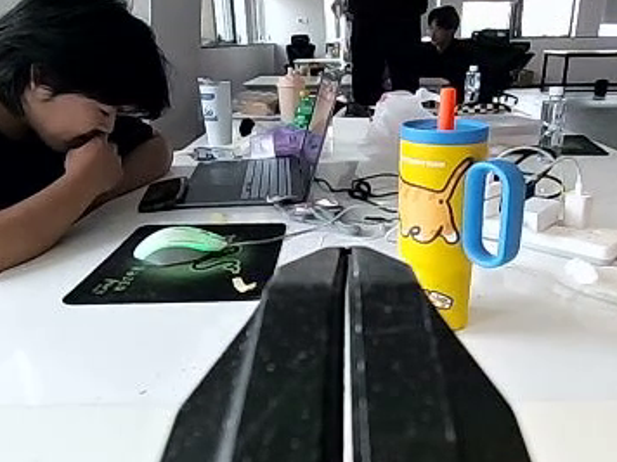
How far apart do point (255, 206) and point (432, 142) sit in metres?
0.53

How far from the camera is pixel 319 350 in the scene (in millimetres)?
64

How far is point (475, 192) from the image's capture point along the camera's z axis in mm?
471

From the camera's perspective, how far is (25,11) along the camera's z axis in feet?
2.63

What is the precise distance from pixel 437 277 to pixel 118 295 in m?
0.39

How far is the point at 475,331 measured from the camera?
1.757 feet

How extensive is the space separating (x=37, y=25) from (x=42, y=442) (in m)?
0.62

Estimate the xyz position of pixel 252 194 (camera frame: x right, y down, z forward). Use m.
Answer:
(-0.105, -0.069, 0.994)

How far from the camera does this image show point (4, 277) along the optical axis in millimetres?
715

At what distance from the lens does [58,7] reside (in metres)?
0.80

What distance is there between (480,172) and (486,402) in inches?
16.94

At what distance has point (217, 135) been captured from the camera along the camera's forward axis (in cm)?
151.8

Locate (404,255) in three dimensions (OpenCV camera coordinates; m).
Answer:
(0.099, 0.025, 0.534)

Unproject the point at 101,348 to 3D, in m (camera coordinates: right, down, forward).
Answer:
(-0.207, 0.118, 0.542)

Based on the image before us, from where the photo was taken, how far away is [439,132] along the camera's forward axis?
0.47m

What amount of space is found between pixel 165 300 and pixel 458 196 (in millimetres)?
362

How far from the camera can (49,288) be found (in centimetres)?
67.6
